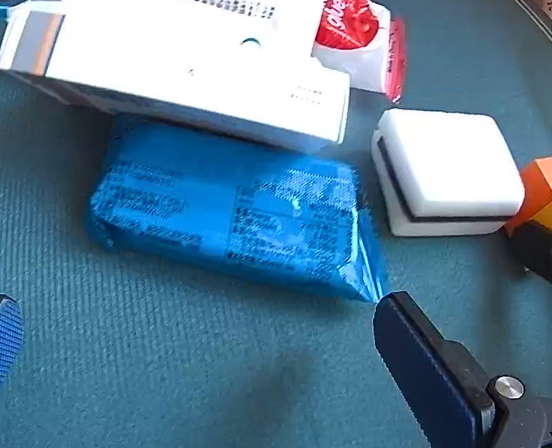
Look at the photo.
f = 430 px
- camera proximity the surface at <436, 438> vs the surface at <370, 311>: The surface at <436, 438>
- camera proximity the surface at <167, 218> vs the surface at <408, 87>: The surface at <167, 218>
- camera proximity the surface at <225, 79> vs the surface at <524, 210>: The surface at <225, 79>
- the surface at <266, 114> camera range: 0.110 m
